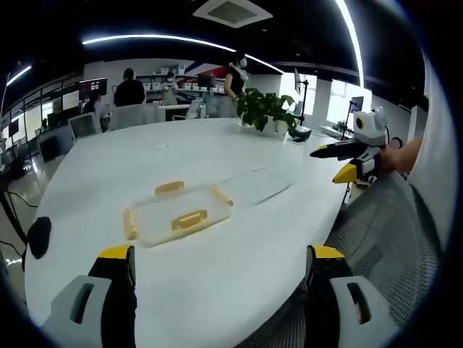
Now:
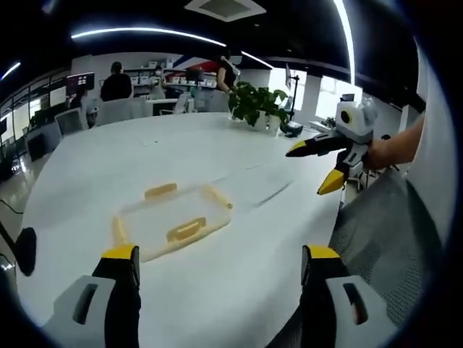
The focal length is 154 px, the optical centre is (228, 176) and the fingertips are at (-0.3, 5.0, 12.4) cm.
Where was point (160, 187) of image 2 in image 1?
[169, 184]
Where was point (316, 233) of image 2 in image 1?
[315, 230]
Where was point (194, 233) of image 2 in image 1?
[196, 224]
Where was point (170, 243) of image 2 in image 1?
[174, 231]
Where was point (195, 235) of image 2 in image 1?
[197, 225]
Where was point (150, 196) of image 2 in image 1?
[160, 192]
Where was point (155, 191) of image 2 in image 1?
[164, 187]
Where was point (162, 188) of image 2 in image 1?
[170, 185]
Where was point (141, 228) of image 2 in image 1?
[151, 219]
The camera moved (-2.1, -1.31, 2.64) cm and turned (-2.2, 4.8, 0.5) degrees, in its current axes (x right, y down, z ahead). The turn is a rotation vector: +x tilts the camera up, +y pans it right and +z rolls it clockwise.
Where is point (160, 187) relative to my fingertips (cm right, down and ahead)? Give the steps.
Same point in image 1: (169, 184)
Lens distortion: small
Without the rotation = (169, 184) rotated by (2.2, -4.8, -0.5) degrees = (154, 179)
Parallax in y = 179 - 187 = -8 px, too small to triangulate
Depth ≈ 24.6 cm
Right of the camera ≈ -11.5 cm
Down from the camera ≈ 2.0 cm
From the fingertips = (right, down, depth) - fingertips = (-11.5, 2.0, 24.6) - (-0.3, 5.0, 12.4) = (-11.2, -3.0, 12.2) cm
Between the fingers? no
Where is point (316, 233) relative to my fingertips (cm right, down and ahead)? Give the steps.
Same point in image 1: (315, 230)
Lens distortion: too large to triangulate
Depth ≈ 23.7 cm
Right of the camera ≈ 16.5 cm
Down from the camera ≈ 10.6 cm
From the fingertips = (right, down, depth) - fingertips = (16.5, 10.6, 23.7) - (-0.3, 5.0, 12.4) = (16.8, 5.6, 11.3) cm
Between the fingers? no
